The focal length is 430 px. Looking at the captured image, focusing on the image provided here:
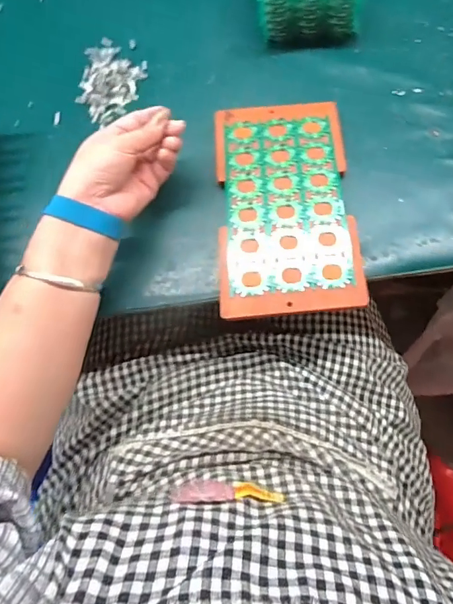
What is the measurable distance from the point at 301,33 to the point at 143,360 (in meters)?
0.445

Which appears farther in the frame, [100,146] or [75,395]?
[75,395]

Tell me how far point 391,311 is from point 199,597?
39.16 inches

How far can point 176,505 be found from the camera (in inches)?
11.85

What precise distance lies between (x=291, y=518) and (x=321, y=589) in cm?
4.4

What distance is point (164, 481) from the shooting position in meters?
0.368

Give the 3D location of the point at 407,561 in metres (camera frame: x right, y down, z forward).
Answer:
(0.114, 0.155, 0.291)

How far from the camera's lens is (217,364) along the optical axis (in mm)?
519

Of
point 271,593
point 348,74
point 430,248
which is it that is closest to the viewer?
point 271,593

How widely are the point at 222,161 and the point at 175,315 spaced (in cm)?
20.4

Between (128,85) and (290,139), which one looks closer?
(290,139)

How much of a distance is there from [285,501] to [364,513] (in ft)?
0.210

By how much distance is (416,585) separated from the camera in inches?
10.87

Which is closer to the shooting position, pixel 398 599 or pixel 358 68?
pixel 398 599

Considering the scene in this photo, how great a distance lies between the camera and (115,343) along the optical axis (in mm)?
564

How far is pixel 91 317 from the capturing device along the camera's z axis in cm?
41.5

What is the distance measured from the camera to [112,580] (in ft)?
0.816

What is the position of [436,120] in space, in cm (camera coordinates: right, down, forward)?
(25.1, -21.8, 45.8)

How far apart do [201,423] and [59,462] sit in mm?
193

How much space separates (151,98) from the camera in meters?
0.514

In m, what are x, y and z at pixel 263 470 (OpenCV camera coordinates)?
(0.032, 0.120, 0.358)

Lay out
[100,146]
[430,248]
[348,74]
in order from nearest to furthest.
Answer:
[100,146] < [430,248] < [348,74]

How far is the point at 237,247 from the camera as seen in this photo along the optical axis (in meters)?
0.435
